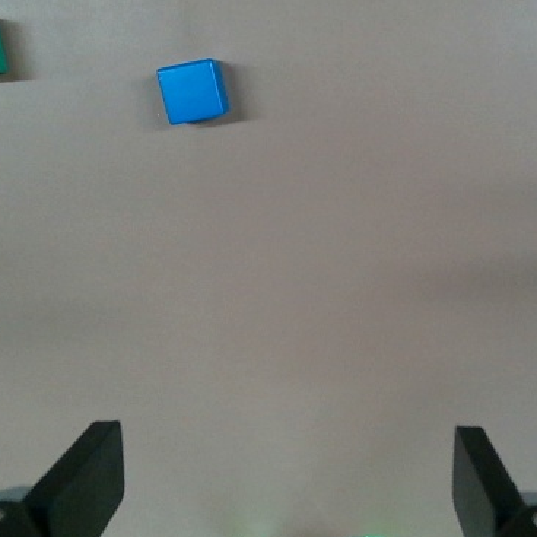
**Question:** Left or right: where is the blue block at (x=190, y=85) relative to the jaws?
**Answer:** left

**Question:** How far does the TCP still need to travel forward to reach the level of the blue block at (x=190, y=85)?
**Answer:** 348 millimetres

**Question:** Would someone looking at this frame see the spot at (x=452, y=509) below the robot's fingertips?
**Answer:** yes

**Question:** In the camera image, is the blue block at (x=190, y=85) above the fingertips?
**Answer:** yes

